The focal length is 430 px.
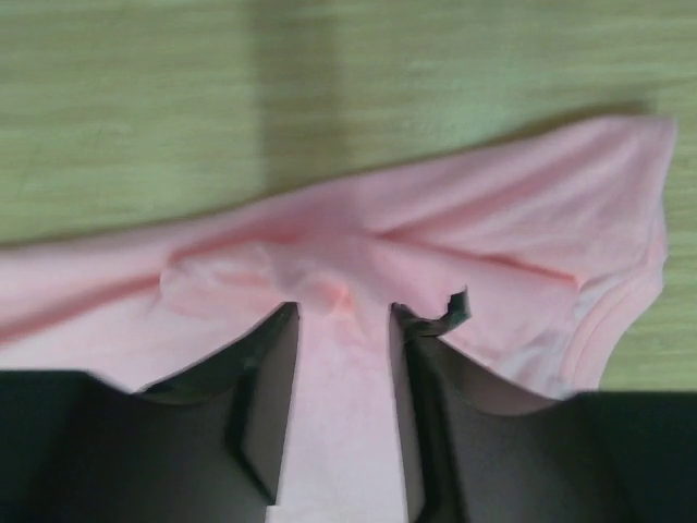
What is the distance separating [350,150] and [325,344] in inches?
4.06

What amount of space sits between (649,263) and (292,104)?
0.597 ft

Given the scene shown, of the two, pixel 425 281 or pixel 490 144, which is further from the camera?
pixel 425 281

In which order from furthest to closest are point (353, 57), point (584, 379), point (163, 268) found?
point (584, 379) > point (163, 268) > point (353, 57)

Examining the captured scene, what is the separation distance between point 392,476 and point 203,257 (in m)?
0.195

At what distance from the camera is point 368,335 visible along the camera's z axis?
225mm

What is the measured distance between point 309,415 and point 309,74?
0.188 m

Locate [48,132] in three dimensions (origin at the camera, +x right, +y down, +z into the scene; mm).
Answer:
(-125, -53, 174)

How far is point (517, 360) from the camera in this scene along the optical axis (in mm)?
233

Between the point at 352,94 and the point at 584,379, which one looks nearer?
the point at 352,94

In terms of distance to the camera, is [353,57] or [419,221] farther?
[419,221]

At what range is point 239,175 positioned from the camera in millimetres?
183

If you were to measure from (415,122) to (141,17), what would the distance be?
110 mm

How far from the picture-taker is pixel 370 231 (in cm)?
19.5

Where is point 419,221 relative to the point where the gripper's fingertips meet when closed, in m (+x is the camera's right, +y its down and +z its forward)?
(0.034, -0.036, 0.043)

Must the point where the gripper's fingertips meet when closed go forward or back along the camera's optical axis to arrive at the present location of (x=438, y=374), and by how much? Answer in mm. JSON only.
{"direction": "back", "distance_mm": 64}

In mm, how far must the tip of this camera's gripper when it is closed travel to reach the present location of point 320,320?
71

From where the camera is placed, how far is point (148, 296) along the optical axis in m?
0.207

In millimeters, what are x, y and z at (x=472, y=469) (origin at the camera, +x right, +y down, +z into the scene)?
(16, 28, 56)

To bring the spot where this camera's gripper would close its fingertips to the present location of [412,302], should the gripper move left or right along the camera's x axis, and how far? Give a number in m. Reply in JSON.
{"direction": "right", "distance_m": 0.034}

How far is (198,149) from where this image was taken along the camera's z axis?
0.583 feet

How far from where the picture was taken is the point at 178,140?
0.176 meters

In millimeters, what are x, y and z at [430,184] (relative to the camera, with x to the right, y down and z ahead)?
(35, -33, 184)

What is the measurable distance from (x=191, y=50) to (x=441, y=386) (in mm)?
152

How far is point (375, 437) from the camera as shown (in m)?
0.265

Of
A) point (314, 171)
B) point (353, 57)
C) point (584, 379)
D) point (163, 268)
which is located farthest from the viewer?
point (584, 379)

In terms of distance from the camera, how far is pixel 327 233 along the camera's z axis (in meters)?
0.195
